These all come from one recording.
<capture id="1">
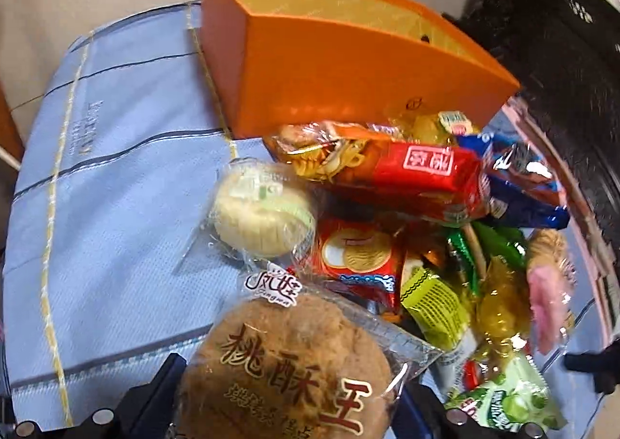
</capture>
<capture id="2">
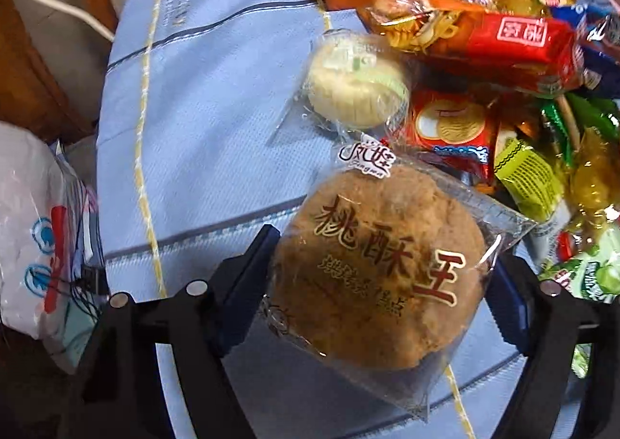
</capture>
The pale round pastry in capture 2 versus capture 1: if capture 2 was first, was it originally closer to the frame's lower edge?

no

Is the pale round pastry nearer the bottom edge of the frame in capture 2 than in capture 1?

no

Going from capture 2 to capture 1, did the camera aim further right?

yes

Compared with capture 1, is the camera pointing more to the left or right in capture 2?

left

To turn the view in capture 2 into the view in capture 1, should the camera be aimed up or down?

up

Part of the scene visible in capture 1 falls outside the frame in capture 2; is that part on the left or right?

right

